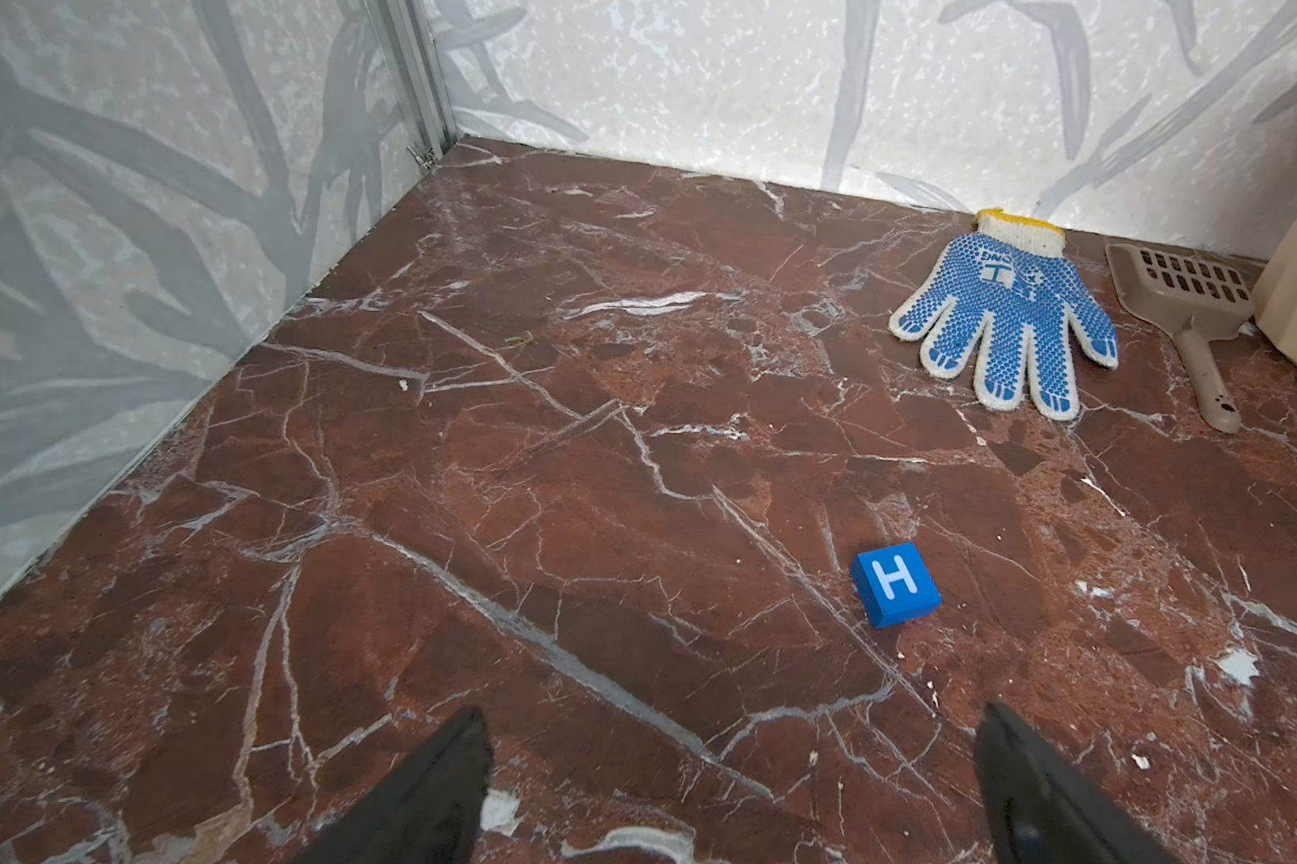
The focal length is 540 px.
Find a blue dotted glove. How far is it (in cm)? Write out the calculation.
Position in the image: (999, 290)
Edges: (939, 258), (1070, 365)
Size in pixels = sqrt((1070 - 939)^2 + (365 - 258)^2) = 169 px
Physical size ≈ 12.1 cm
Depth = focal length * physical size / size in pixels = 540 * 12.1 / 169 = 38.7 cm
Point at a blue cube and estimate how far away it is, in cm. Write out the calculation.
Position in the image: (893, 579)
Edges: (861, 597), (926, 571)
Size in pixels = sqrt((926 - 861)^2 + (597 - 571)^2) = 70 px
Physical size ≈ 3.3 cm
Depth = focal length * physical size / size in pixels = 540 * 3.3 / 70 = 25.5 cm
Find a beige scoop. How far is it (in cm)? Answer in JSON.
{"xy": [1185, 294], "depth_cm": 39.5}
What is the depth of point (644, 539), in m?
0.266
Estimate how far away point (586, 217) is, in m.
0.435
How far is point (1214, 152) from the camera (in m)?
0.465
